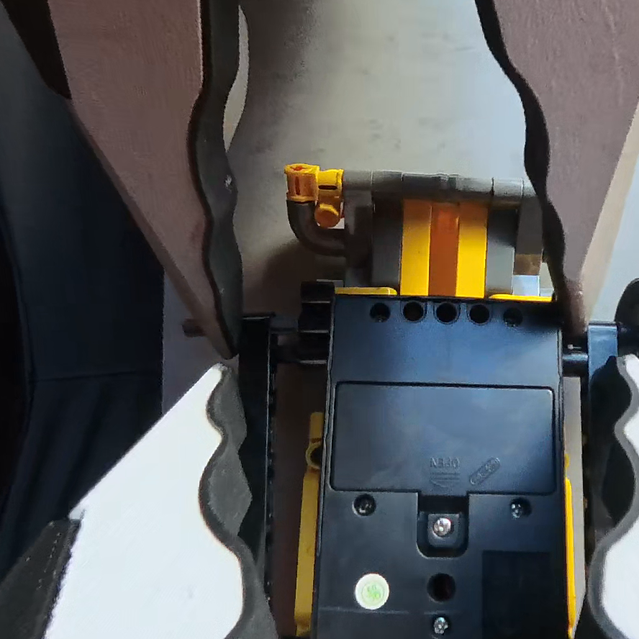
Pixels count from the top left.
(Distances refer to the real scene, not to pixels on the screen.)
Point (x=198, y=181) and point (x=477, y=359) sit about 68 mm from each other.
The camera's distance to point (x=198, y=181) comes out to 122 mm.
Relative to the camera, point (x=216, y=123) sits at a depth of 128 mm.
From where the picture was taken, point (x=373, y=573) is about 117 mm away.
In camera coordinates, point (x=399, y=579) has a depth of 115 mm.
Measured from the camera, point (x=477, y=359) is 131 mm away.
